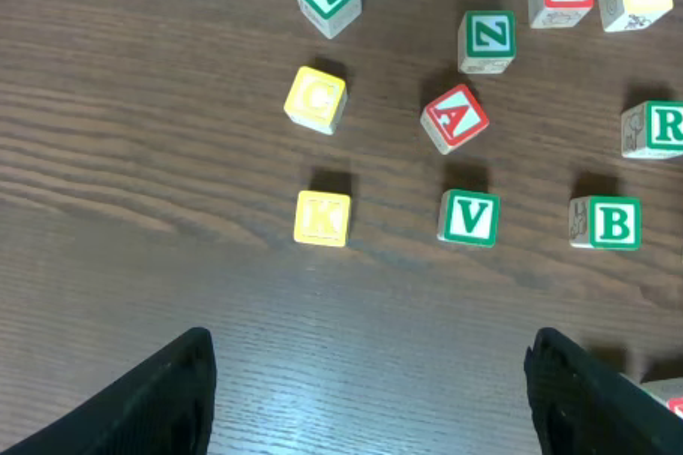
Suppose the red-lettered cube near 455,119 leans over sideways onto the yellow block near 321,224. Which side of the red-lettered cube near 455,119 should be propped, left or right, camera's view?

left

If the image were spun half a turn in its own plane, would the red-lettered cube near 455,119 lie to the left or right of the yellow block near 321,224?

left

